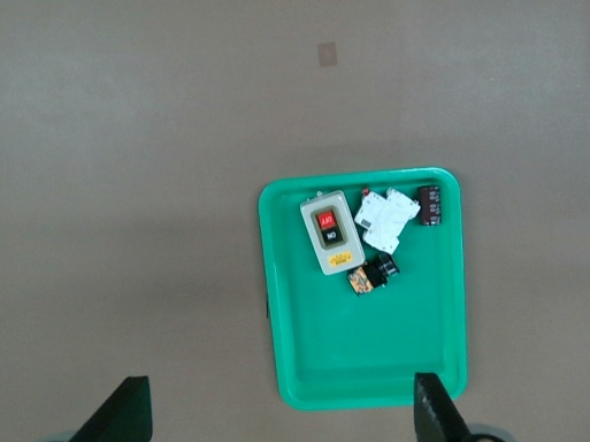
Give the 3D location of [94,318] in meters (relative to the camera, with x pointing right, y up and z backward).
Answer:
(-0.296, -0.144, -0.672)

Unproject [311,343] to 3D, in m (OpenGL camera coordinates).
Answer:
(0.024, -0.177, -0.646)

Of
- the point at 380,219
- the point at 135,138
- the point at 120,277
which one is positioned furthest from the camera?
the point at 120,277

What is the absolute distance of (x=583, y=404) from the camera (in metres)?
0.63

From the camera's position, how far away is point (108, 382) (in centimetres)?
69.0

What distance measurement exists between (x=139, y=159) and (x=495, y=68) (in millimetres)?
487

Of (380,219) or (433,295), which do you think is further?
(433,295)

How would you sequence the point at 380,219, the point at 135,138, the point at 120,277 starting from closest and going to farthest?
the point at 380,219 → the point at 135,138 → the point at 120,277

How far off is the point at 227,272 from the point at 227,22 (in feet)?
1.10

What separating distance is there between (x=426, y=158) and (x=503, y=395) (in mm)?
366

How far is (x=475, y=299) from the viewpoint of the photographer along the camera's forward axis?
61.5 centimetres

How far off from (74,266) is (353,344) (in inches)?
16.56

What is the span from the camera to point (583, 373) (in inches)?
24.47

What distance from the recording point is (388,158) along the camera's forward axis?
58.9cm

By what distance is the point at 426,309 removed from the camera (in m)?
0.62

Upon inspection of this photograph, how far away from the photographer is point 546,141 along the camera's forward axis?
0.57m

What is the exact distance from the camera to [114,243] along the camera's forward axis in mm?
646

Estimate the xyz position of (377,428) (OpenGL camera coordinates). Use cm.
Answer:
(12.4, -31.1, -66.6)

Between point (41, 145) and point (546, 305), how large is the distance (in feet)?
2.42

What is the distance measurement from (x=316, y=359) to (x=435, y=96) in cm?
40.2

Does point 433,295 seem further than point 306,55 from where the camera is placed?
Yes

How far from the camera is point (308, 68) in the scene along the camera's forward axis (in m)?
0.58
